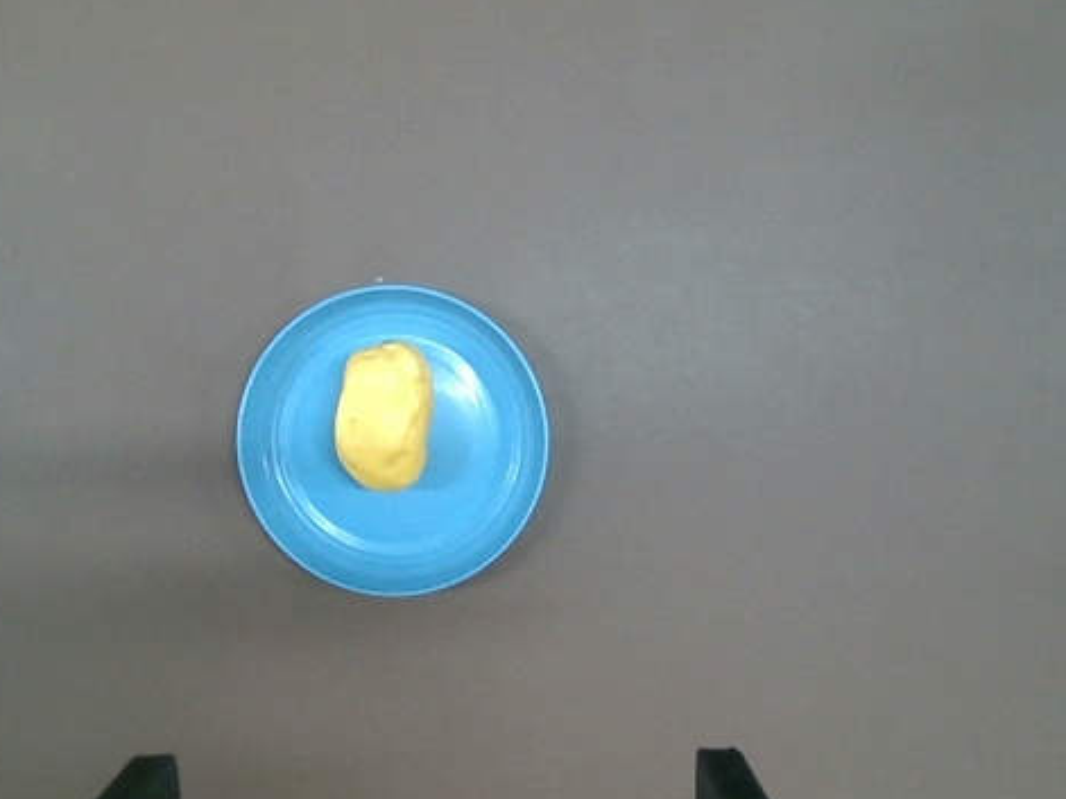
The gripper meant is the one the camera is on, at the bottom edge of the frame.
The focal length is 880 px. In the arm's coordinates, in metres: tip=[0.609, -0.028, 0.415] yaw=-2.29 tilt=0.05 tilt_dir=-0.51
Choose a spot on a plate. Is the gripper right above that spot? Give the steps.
Plate: pixel (496, 469)
Going straight down, the gripper lands at: (480, 496)
Gap right in the picture ≈ 0.011 m
Gap up in the picture ≈ 0.018 m
Picture right, in the arm's axes = (cos(yaw), sin(yaw)) = (cos(-2.29), sin(-2.29)) = (-0.659, -0.752)
Picture up, in the arm's axes = (-sin(yaw), cos(yaw)) = (0.752, -0.659)
Move = gap right * picture right + gap up * picture up = 0.011 * (-0.659, -0.752) + 0.018 * (0.752, -0.659) = (0.006, -0.020) m
New position = tip + move = (0.609, -0.028) + (0.006, -0.020) = (0.615, -0.048) m
Distance to move = sqrt(0.006^2 + (-0.020)^2) = 0.021 m
Lined up (within 0.02 m)? 0.021 >= 0.02, so no
